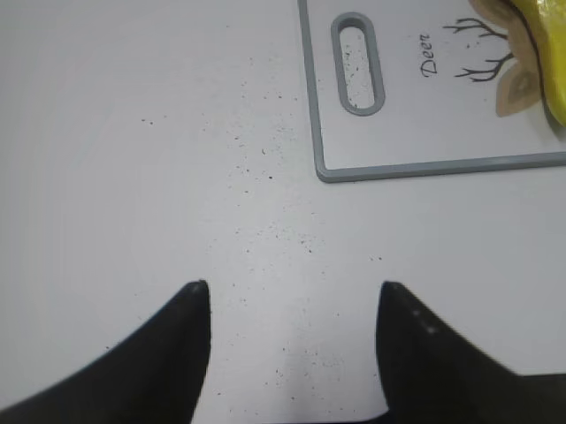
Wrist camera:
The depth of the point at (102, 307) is 34.0 centimeters.
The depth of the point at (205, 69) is 41.2 centimeters.
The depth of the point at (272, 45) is 41.5 centimeters.
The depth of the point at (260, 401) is 30.7 centimeters.
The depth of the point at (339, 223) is 34.9 centimeters.
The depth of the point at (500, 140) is 35.6 centimeters.
